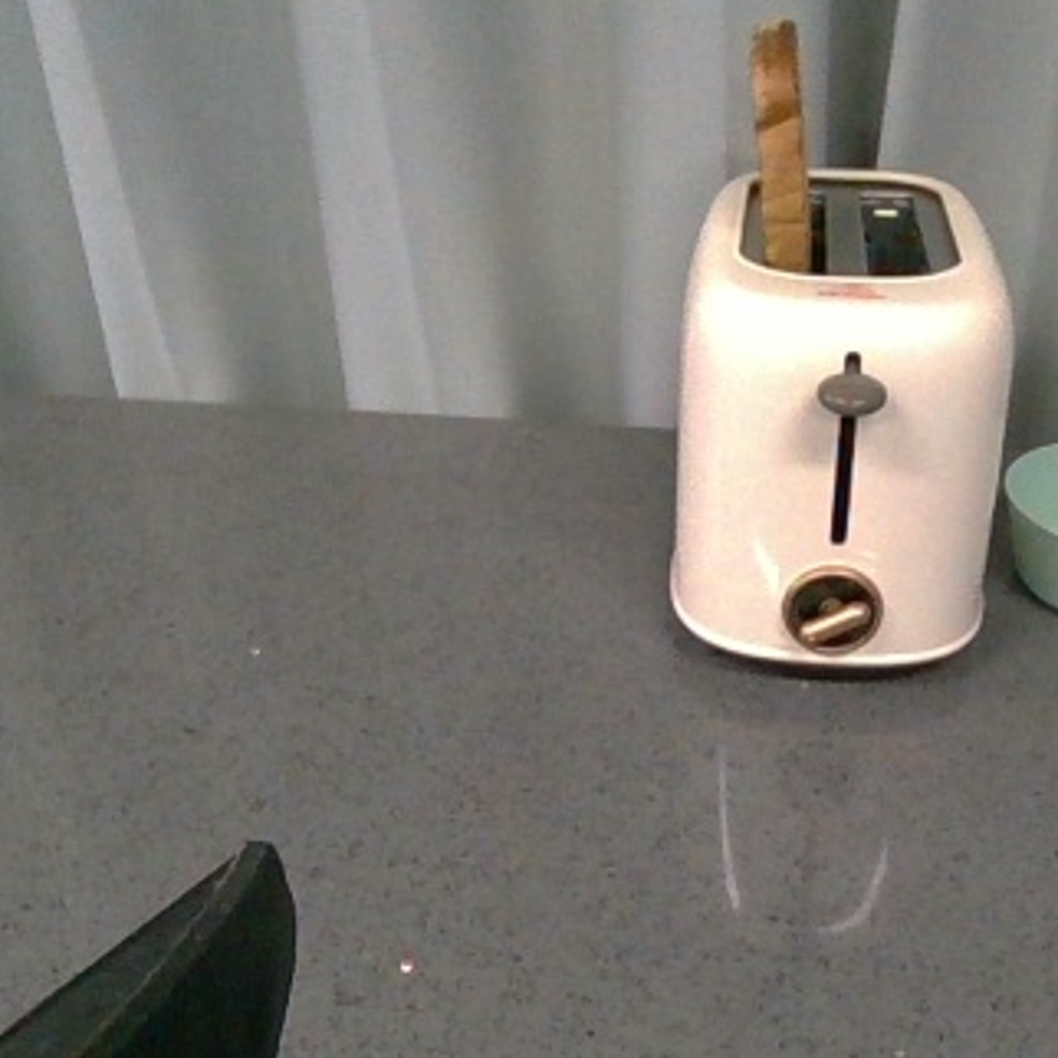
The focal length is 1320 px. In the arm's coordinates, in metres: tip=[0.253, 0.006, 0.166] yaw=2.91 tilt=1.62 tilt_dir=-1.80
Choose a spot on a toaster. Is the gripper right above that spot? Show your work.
Toaster: pixel (842, 382)
Going straight down, the gripper lands: below the picture
Offset right in the picture: about 0.051 m
Offset up in the picture: about 0.369 m
Picture right, in the arm's axes = (cos(yaw), sin(yaw)) = (cos(2.91), sin(2.91)) = (-0.973, 0.230)
Picture up, in the arm's axes = (-sin(yaw), cos(yaw)) = (-0.230, -0.973)
Move = offset right * picture right + offset up * picture up = 0.051 * (-0.973, 0.230) + 0.369 * (-0.230, -0.973) = (-0.134, -0.347) m
New position = tip + move = (0.253, 0.006) + (-0.134, -0.347) = (0.119, -0.341) m
Length of the move = sqrt((-0.134)^2 + (-0.347)^2) = 0.372 m
Lined up (within 0.02 m)? 0.372 >= 0.02, so no
